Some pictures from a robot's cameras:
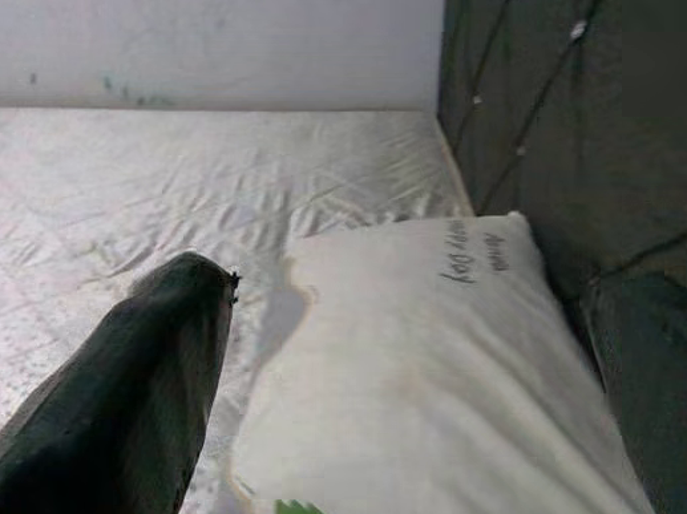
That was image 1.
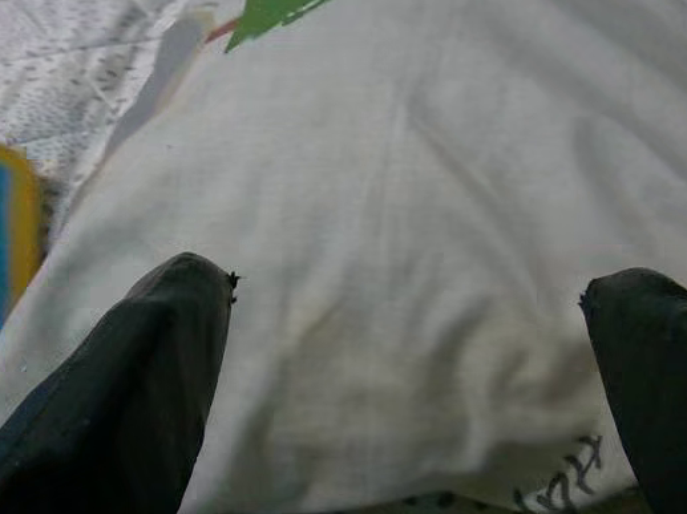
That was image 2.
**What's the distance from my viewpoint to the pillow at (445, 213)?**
~16.1 centimeters

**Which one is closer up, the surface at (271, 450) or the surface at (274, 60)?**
the surface at (271, 450)

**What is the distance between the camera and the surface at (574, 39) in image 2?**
~19.4 centimeters

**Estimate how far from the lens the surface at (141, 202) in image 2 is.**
~19.0 centimeters

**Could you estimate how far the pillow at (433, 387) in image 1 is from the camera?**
~39.0 centimeters

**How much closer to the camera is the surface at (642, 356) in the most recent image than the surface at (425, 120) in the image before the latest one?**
123.8 centimeters

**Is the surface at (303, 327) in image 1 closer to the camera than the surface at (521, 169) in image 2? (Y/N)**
N

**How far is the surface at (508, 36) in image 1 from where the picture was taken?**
~74.5 centimeters

